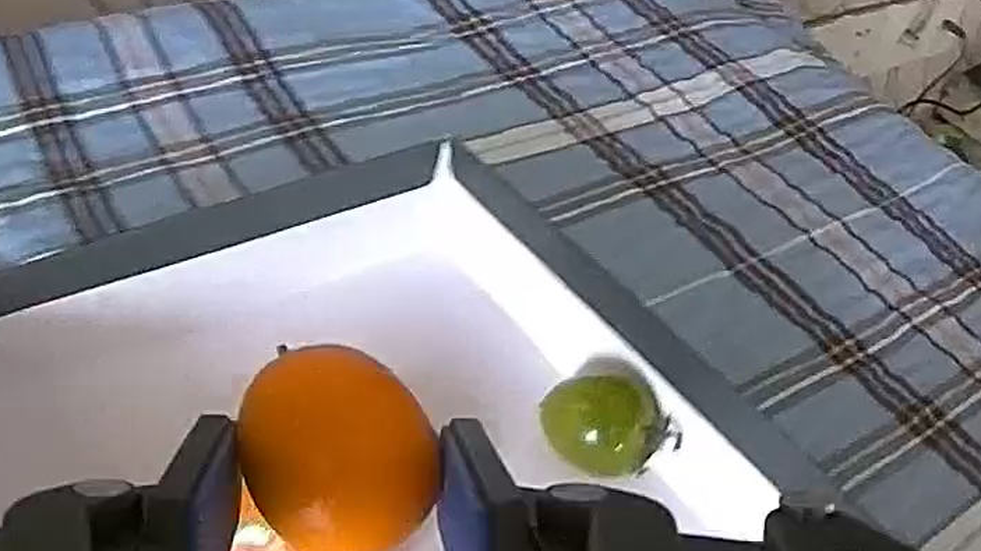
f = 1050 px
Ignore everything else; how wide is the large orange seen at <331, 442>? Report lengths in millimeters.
The large orange seen at <331, 442>: about 26 mm.
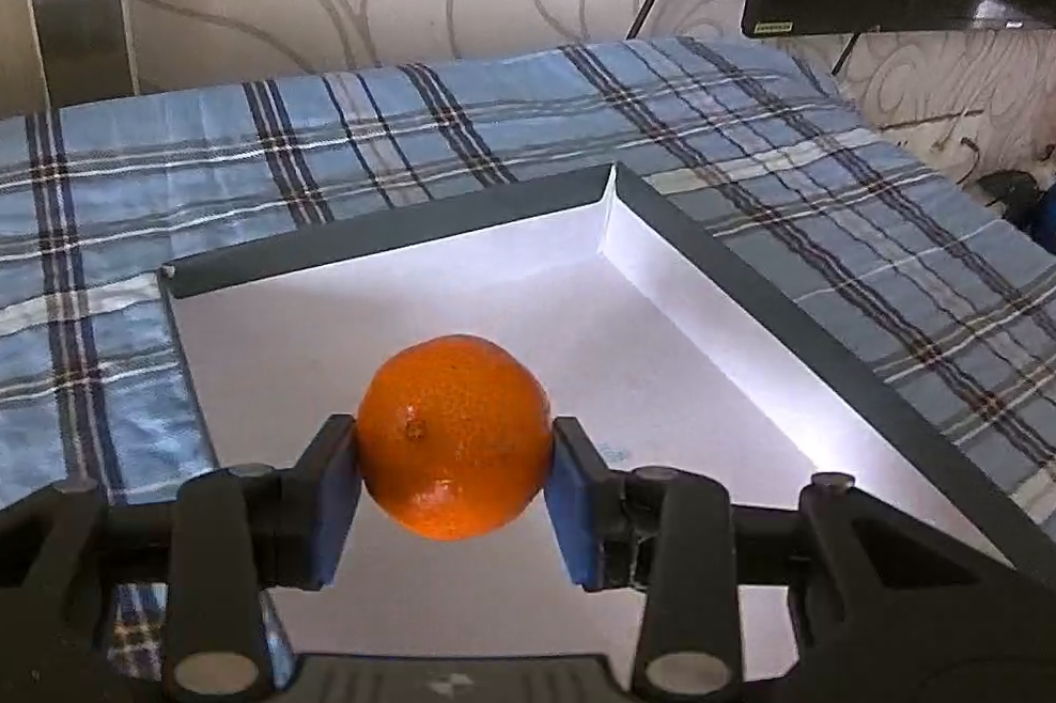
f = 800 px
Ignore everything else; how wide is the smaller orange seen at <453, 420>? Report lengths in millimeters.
The smaller orange seen at <453, 420>: about 31 mm.
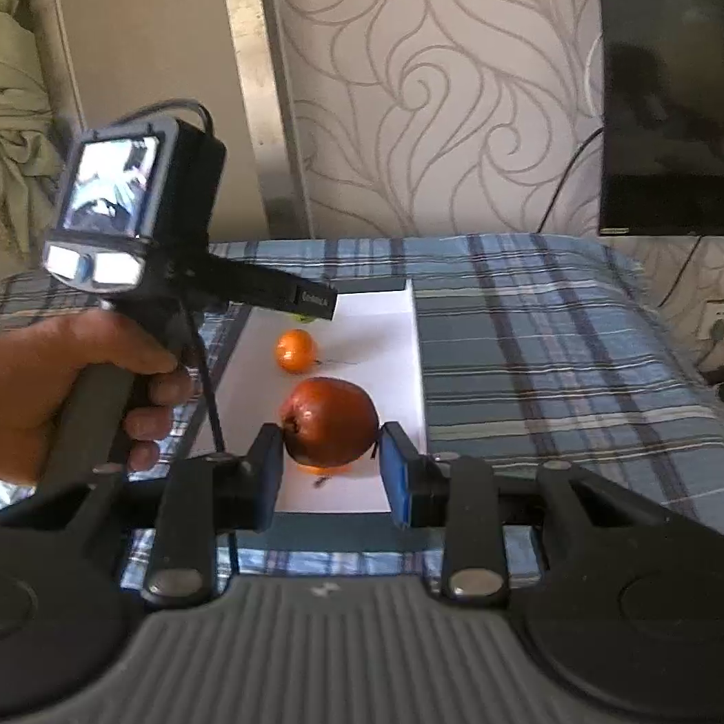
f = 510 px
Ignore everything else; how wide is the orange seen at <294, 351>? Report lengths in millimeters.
The orange seen at <294, 351>: about 38 mm.
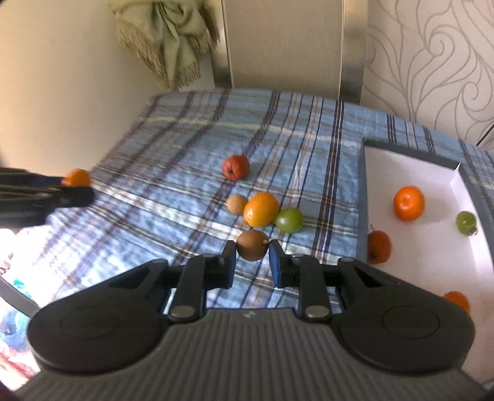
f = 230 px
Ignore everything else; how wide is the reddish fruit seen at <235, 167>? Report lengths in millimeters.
The reddish fruit seen at <235, 167>: about 35 mm.
